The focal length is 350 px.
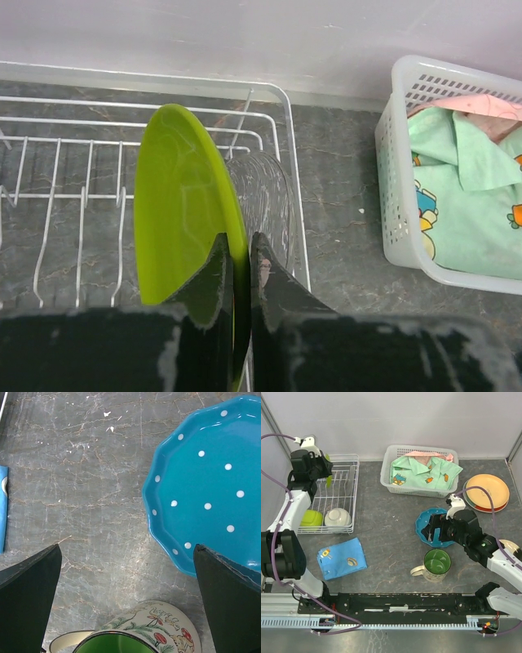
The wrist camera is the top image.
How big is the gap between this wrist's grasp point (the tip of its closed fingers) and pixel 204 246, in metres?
0.034

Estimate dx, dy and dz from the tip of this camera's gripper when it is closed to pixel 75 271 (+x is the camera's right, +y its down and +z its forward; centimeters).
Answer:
(-17.3, 5.4, 18.6)

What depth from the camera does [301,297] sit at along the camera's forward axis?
0.083 metres

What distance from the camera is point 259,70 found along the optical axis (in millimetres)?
458

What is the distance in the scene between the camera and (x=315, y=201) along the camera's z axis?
1.425 ft

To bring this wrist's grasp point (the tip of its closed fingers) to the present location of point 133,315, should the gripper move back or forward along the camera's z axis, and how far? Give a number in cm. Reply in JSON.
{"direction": "back", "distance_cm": 11.6}

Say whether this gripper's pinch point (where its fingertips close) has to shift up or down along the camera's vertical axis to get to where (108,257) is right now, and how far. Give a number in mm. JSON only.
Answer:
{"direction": "down", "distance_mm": 42}

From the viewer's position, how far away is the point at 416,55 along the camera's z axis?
46.0 cm

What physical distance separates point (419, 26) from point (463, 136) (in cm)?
14.7

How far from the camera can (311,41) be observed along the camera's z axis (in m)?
0.421

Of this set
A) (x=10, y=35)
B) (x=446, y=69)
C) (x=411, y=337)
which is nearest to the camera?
(x=411, y=337)

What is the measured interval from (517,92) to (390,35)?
18.1 cm

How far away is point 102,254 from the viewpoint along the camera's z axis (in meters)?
0.347

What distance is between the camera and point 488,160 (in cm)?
45.2

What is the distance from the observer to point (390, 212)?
1.344 ft

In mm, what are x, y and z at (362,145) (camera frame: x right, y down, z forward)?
(138, -70, 486)

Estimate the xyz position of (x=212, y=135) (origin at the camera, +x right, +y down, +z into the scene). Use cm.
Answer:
(-5.8, -7.3, 42.7)

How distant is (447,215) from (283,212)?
0.894 ft

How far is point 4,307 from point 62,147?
0.167 metres

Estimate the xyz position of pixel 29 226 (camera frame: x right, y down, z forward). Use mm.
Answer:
(-228, 30, 337)

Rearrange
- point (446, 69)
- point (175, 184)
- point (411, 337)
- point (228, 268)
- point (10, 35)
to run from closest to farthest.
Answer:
point (411, 337)
point (228, 268)
point (175, 184)
point (10, 35)
point (446, 69)

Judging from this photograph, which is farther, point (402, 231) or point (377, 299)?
point (377, 299)

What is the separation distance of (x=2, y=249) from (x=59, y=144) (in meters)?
0.120

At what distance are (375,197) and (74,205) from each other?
0.357m

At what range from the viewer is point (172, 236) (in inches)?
7.97

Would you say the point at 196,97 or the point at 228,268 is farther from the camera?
the point at 196,97

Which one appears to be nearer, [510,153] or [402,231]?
[402,231]
